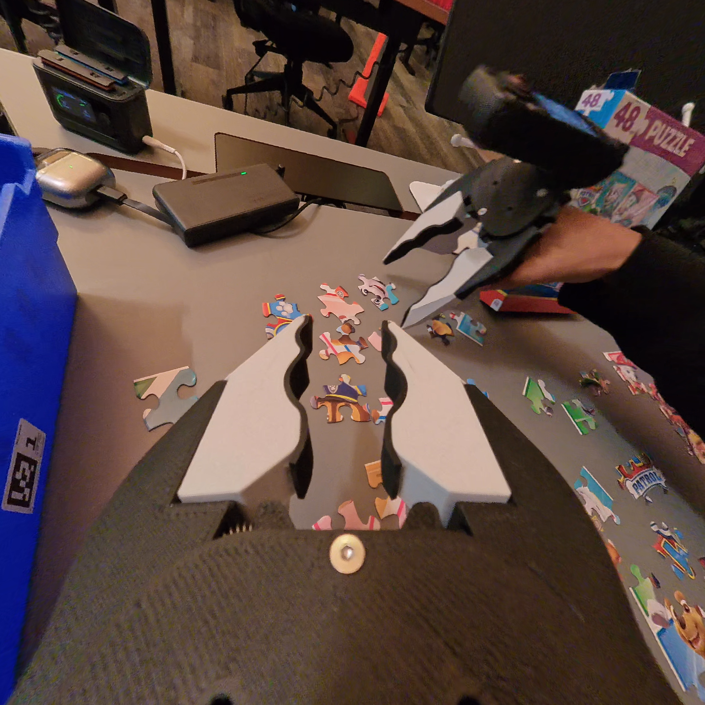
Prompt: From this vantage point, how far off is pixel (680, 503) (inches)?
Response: 12.7

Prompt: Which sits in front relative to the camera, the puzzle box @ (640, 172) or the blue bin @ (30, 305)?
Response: blue bin

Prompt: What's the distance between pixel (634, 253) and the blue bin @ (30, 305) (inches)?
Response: 15.5

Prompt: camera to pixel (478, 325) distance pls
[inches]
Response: 14.3

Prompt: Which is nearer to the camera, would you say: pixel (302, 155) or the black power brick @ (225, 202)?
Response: black power brick @ (225, 202)

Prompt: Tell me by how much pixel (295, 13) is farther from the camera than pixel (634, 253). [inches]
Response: 47.9

